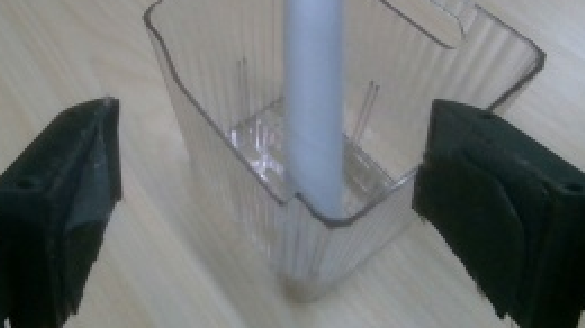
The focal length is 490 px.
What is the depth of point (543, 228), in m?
0.067
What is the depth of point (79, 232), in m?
0.076
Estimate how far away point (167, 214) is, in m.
0.250
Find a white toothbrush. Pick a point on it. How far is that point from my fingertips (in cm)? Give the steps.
Where the fingertips would meet: pixel (265, 124), depth ≈ 11.2 cm
White toothbrush: pixel (311, 52), depth ≈ 18.8 cm
Ahead = object depth - fingertip depth = 18.8 - 11.2 = 7.6 cm
Right of the fingertips ≈ 2.4 cm
Down from the fingertips ≈ -2.3 cm
Total distance = sqrt(ahead^2 + right^2 + down^2) = sqrt(7.6^2 + 2.4^2 + (-2.3)^2) = 8.3 cm
